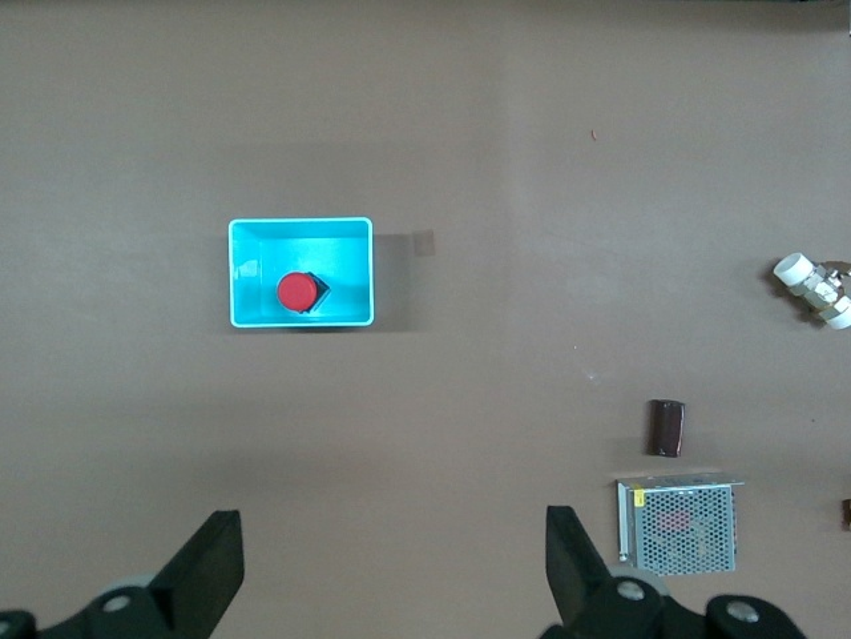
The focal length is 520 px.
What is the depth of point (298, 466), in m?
0.59
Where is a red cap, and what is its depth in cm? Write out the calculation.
Location: (297, 286)
Opposite edges: (278, 291), (317, 291)
Span in the image = 317 − 278 = 39 px
Real span ≈ 3.8 cm
Depth = focal length × real span ÷ span in the image = 520 × 3.8 ÷ 39 = 50.7 cm
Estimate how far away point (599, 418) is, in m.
0.59
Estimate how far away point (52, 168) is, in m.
0.58
